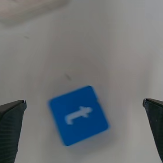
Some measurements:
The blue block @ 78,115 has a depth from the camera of 11 cm.
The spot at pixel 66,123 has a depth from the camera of 11 cm.
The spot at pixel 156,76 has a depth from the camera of 15 cm.
